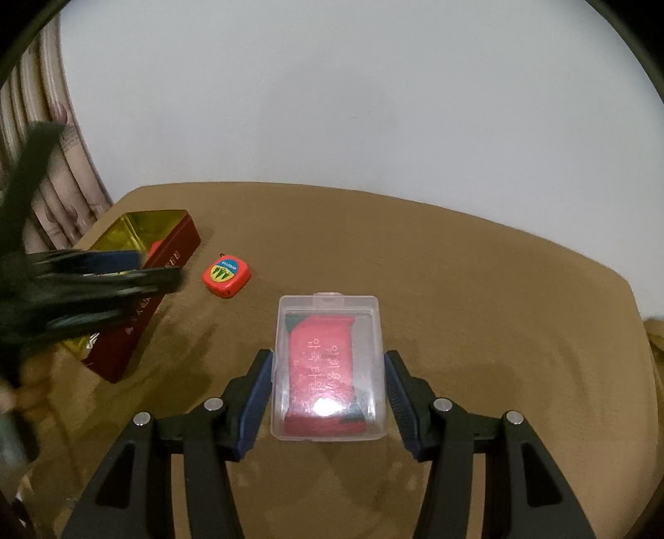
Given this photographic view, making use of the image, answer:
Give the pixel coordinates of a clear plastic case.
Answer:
[329,368]

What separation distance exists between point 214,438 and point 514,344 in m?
0.233

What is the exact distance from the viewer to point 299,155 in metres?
0.382

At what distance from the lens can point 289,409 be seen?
97 mm

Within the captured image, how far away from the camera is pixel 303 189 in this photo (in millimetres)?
385

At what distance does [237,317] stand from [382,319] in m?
0.127

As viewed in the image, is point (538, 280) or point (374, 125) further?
point (374, 125)

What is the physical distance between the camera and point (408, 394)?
0.269 ft

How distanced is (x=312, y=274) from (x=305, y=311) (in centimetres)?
13.5

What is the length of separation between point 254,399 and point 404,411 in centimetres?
5.3

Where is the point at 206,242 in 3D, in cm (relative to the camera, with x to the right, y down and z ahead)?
(-16.4, -4.7, 30.2)

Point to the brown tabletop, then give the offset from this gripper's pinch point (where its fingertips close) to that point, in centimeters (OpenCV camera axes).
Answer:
[477,290], offset (14.4, -2.4, 9.9)

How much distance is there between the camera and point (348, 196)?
1.191ft

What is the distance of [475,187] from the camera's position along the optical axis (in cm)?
32.3

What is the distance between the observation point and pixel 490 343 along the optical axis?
0.186 meters

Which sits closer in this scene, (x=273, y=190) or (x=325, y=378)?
(x=325, y=378)

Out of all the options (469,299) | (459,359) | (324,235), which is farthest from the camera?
(324,235)

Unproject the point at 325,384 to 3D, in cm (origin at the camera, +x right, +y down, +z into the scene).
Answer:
(-0.3, 4.5, 10.2)

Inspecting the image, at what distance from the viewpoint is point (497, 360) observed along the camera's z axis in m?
0.174
